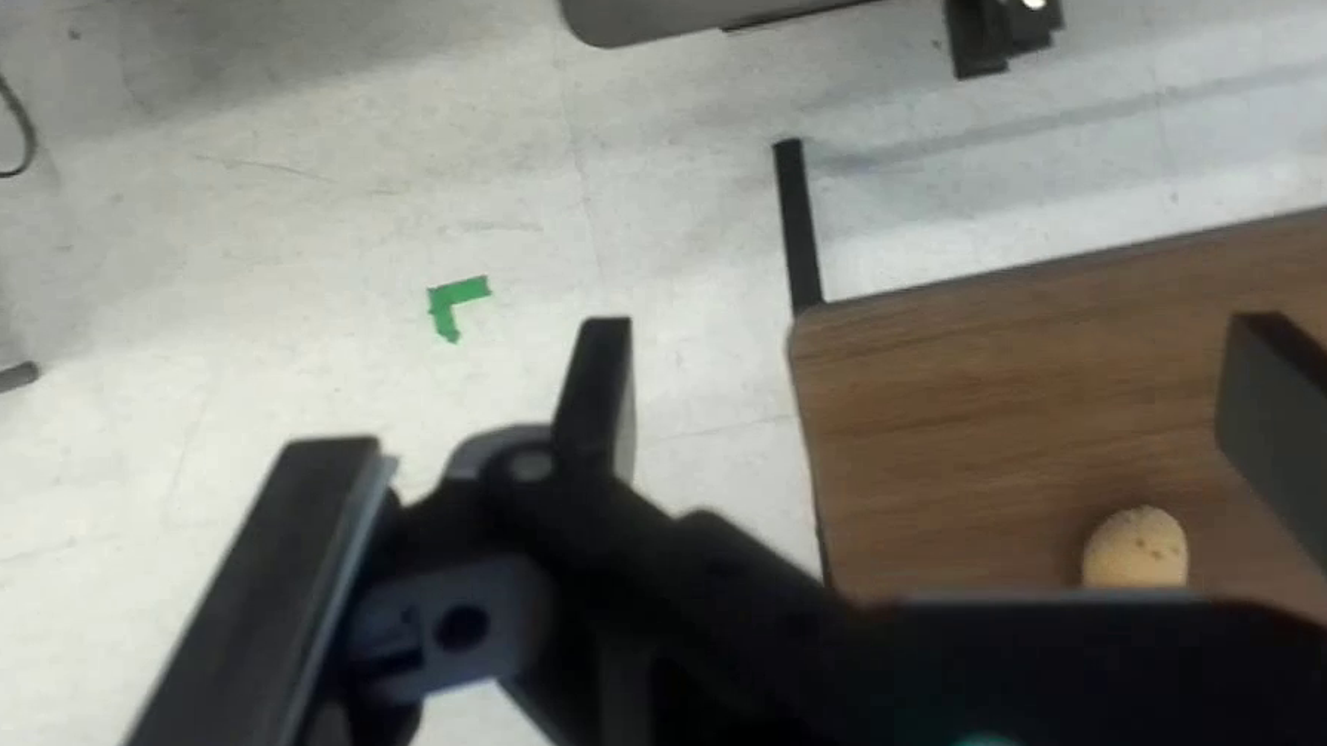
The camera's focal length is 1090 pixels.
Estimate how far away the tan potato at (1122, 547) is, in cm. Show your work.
Actual size ≈ 4.1 cm
Endpoints: (1083, 548), (1187, 546)
Size in the image = sqrt((1187 - 1083)^2 + (548 - 546)^2) = 104 px
Depth = focal length * actual size / size in the image = 1090 * 4.1 / 104 = 43.0 cm
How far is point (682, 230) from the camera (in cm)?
121.3
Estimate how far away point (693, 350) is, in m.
1.23
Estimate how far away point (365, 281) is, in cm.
124.0
